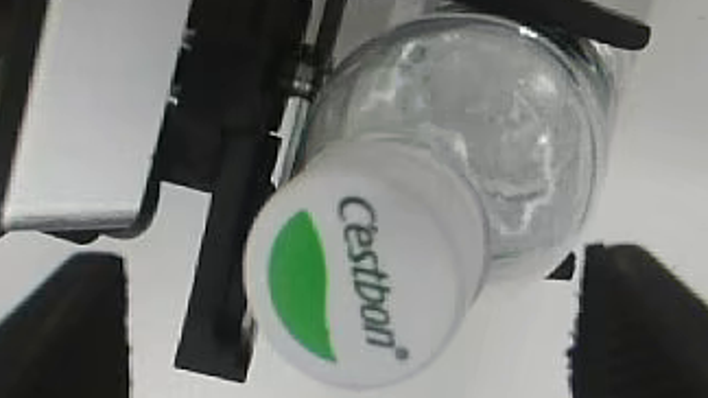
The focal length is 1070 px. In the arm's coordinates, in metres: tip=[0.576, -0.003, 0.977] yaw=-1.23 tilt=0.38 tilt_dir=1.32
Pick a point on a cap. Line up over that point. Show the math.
Cap: pixel (357, 265)
Where the gripper would land: (403, 259)
Offset right in the picture: about -0.007 m
Offset up in the picture: about -0.001 m
Picture right, in the arm's axes = (cos(yaw), sin(yaw)) = (cos(-1.23), sin(-1.23)) = (0.334, -0.942)
Picture up, in the arm's axes = (-sin(yaw), cos(yaw)) = (0.942, 0.334)
Move = offset right * picture right + offset up * picture up = -0.007 * (0.334, -0.942) + (-0.001) * (0.942, 0.334) = (-0.003, 0.006) m
Target = tip + move = (0.576, -0.003) + (-0.003, 0.006) = (0.573, 0.003) m
Length of the move = sqrt((-0.003)^2 + 0.006^2) = 0.007 m
Lined up already (within 0.02 m)? 0.007 < 0.02, so yes
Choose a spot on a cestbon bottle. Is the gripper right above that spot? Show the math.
Cestbon bottle: pixel (503, 132)
Where the gripper would land: (403, 259)
Offset right in the picture: about 0.003 m
Offset up in the picture: about 0.002 m
Picture right, in the arm's axes = (cos(yaw), sin(yaw)) = (cos(-1.23), sin(-1.23)) = (0.334, -0.942)
Picture up, in the arm's axes = (-sin(yaw), cos(yaw)) = (0.942, 0.334)
Move = offset right * picture right + offset up * picture up = 0.003 * (0.334, -0.942) + 0.002 * (0.942, 0.334) = (0.003, -0.002) m
Target = tip + move = (0.576, -0.003) + (0.003, -0.002) = (0.579, -0.005) m
Length of the move = sqrt(0.003^2 + (-0.002)^2) = 0.004 m
Lined up (within 0.02 m)? 0.004 < 0.02, so yes
